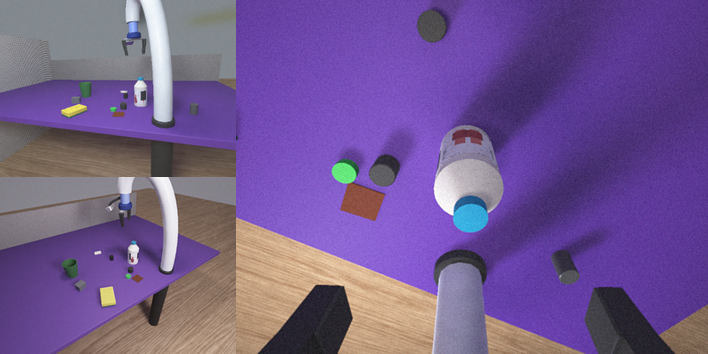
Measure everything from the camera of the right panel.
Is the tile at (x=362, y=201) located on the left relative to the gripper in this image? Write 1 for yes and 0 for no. 1
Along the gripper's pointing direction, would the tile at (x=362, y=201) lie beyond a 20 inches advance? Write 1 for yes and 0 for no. 0
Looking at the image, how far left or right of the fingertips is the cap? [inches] Left: 6.5 inches.
